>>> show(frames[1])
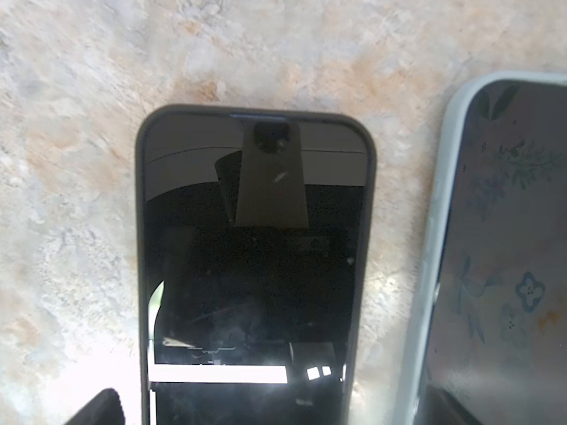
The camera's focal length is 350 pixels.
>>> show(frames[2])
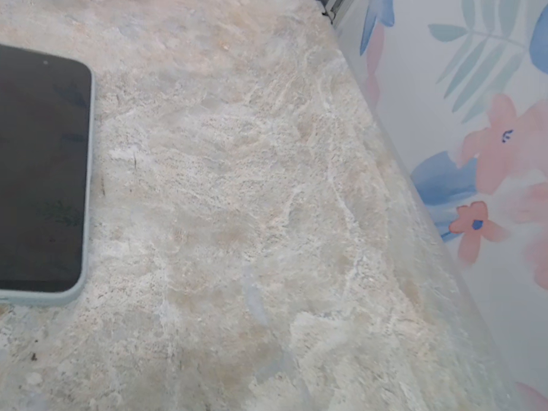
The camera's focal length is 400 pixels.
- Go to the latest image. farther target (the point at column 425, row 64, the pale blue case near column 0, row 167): point at column 425, row 64
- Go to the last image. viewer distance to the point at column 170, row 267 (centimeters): 19.8
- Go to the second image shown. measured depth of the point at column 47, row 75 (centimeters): 21.2
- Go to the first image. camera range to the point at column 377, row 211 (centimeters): 12.2
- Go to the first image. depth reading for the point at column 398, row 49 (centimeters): 11.3
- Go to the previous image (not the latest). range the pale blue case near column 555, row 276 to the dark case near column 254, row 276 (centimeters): 9.8
